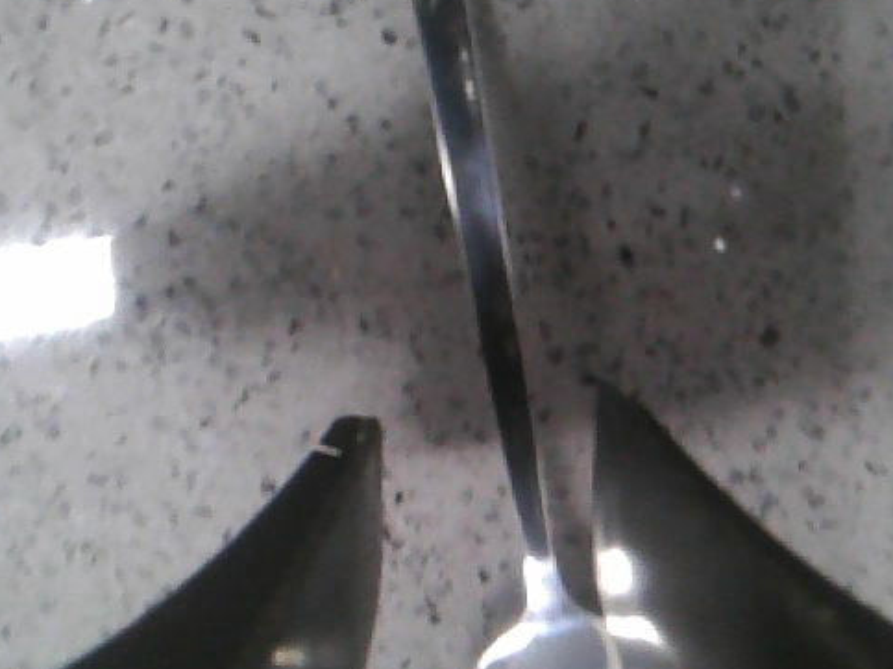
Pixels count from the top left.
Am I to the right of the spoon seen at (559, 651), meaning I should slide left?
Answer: No
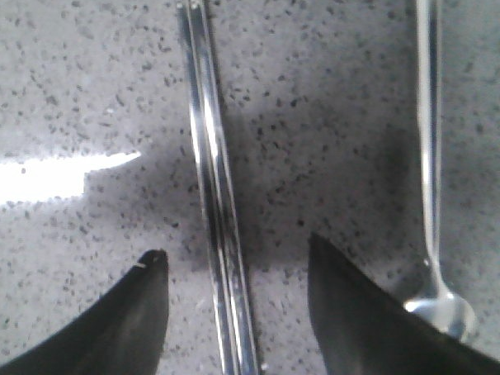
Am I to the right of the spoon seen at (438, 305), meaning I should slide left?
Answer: No
